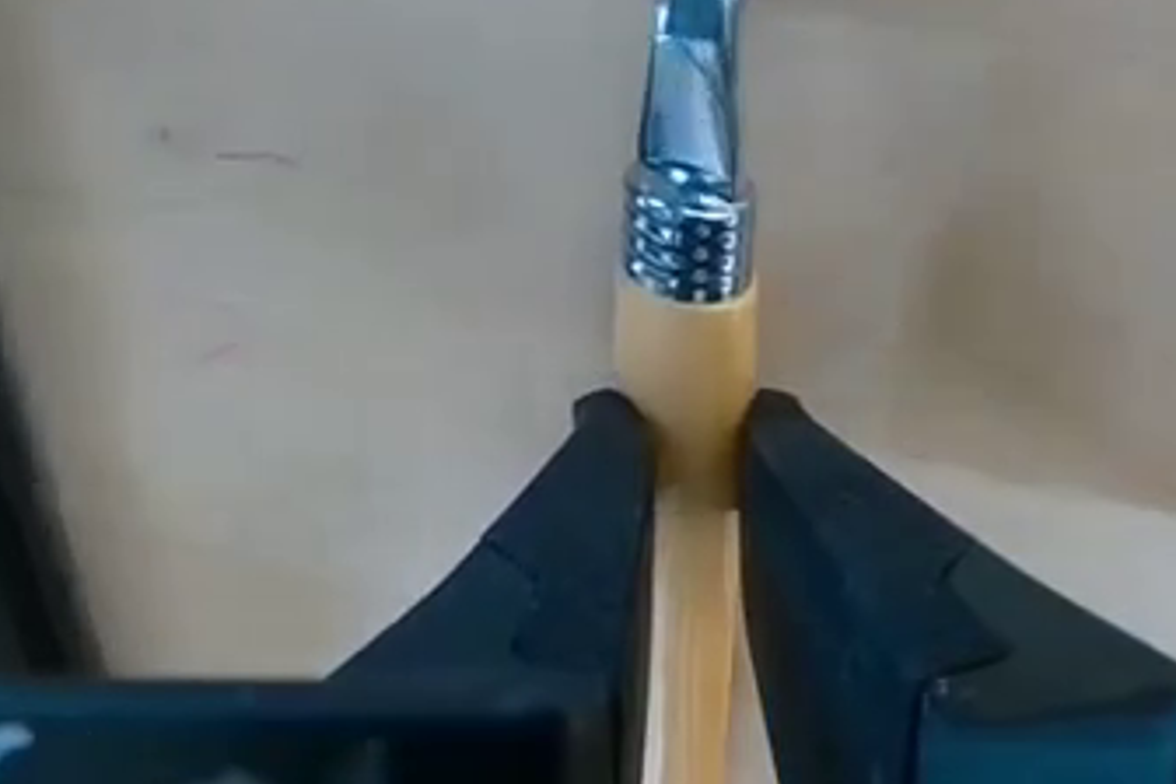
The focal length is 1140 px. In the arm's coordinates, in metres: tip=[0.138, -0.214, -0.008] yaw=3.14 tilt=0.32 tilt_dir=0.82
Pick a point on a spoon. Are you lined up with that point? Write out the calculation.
Spoon: at (705, 33)
Where the gripper would land: (716, 396)
Error right in the image ≈ -0.002 m
Error up in the image ≈ 0.042 m
Image right, in the arm's axes = (cos(yaw), sin(yaw)) = (cos(3.14), sin(3.14)) = (-1.000, 0.002)
Image up, in the arm's axes = (-sin(yaw), cos(yaw)) = (-0.002, -1.000)
Move = error right * image right + error up * image up = -0.002 * (-1.000, 0.002) + 0.042 * (-0.002, -1.000) = (0.002, -0.042) m
Target = tip + move = (0.138, -0.214) + (0.002, -0.042) = (0.140, -0.256) m
Distance to move = sqrt(0.002^2 + (-0.042)^2) = 0.042 m
Lined up (within 0.02 m)? 0.042 >= 0.02, so no
